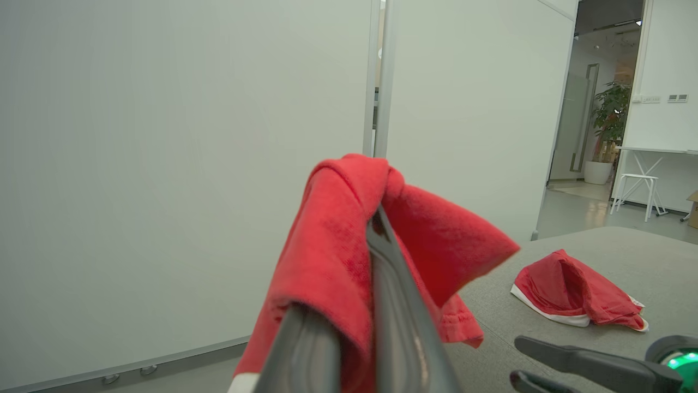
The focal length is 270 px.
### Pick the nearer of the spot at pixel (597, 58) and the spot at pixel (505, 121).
The spot at pixel (505, 121).

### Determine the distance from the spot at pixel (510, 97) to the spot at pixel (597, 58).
453.4 cm.

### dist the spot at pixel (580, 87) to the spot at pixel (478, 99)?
439.1 cm.

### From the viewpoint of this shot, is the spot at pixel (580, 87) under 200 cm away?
No.

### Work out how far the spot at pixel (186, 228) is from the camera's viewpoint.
62.8 cm.

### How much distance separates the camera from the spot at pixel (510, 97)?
105.4 cm.

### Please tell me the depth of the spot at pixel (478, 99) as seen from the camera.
97.6 cm.

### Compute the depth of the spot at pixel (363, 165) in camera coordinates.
9.5 cm.

